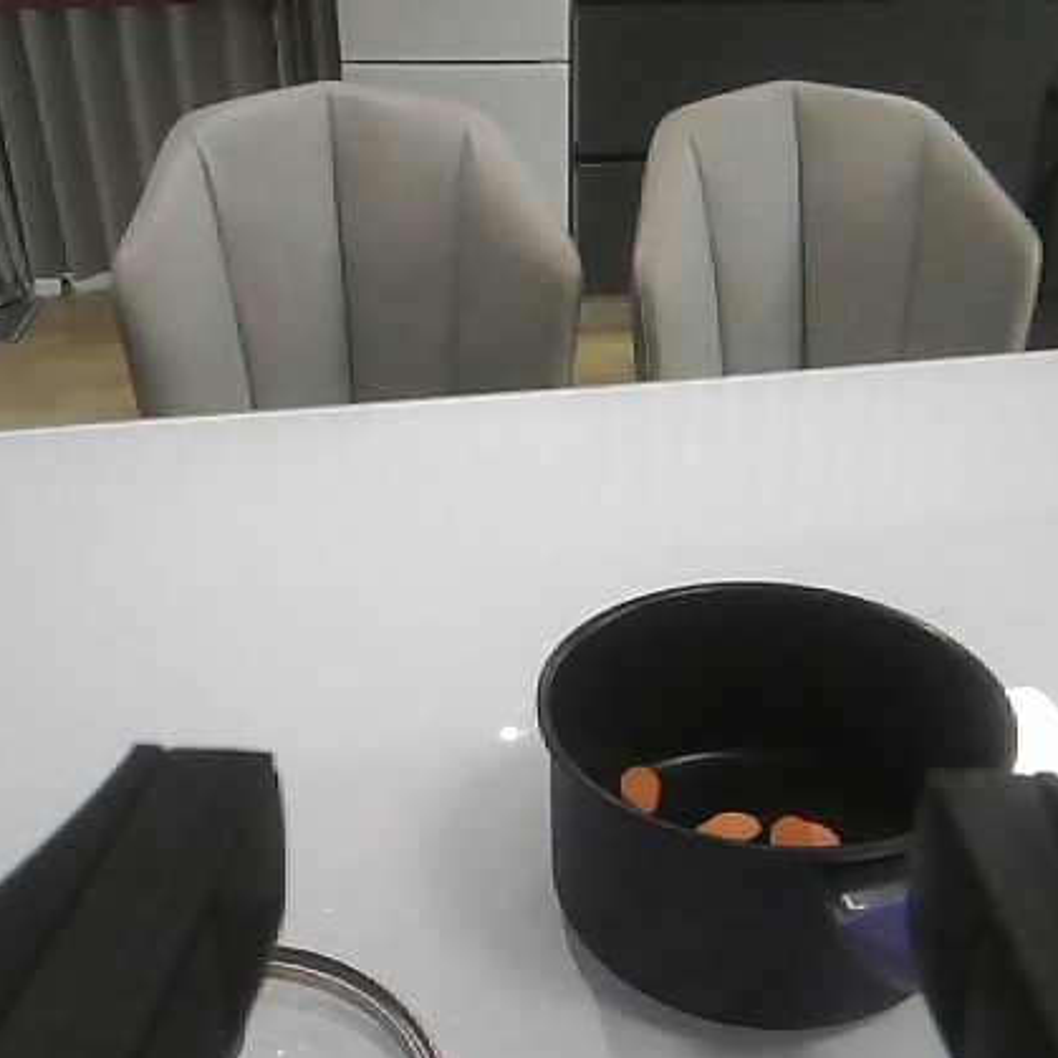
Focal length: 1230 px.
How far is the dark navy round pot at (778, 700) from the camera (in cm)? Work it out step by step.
Actual size ≈ 17.6 cm
Opposite edges: (776, 584), (776, 1026)
Apparent size = 1026 − 584 = 442 px
Depth = focal length × actual size ÷ apparent size = 1230 × 17.6 ÷ 442 = 49.0 cm
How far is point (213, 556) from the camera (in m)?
0.734
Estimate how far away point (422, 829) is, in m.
0.518
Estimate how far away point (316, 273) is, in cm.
138.2
